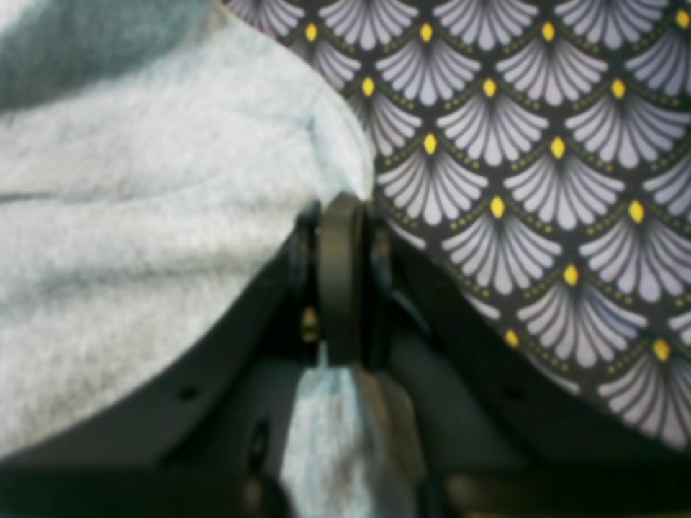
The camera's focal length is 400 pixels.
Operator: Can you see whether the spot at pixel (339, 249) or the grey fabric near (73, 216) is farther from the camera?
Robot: the grey fabric near (73, 216)
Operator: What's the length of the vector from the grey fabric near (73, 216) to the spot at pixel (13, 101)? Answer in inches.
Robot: 1.7 inches
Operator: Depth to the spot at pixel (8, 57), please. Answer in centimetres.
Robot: 11.6 centimetres
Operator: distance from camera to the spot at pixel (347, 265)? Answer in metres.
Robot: 0.089 metres
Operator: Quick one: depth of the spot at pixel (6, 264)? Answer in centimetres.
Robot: 11.1 centimetres
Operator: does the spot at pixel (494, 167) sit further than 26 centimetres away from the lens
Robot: no
